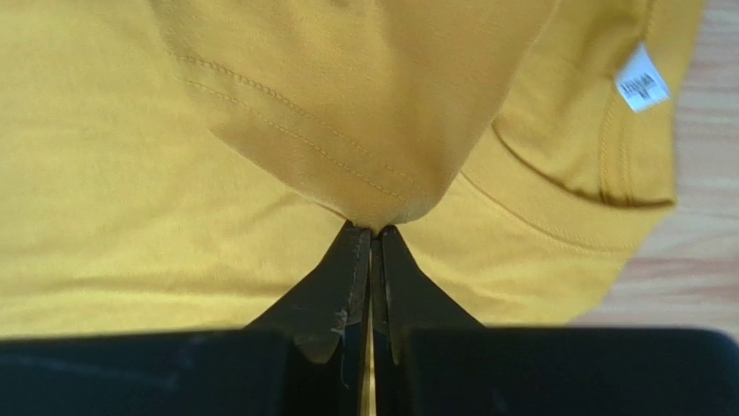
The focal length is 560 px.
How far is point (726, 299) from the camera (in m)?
0.262
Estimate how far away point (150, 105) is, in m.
0.207
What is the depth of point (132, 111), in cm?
20.8
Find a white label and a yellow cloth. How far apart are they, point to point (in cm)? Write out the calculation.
White label: pixel (639, 83), depth ≈ 18.1 cm
Yellow cloth: pixel (135, 22), depth ≈ 19.1 cm
Difference in the image plane ≈ 16.9 cm
Depth difference = 19.1 - 18.1 = 1.0 cm
Distance = √(difference in the image plane² + depth difference²) = √(16.9² + 1.0²) = 16.9 cm
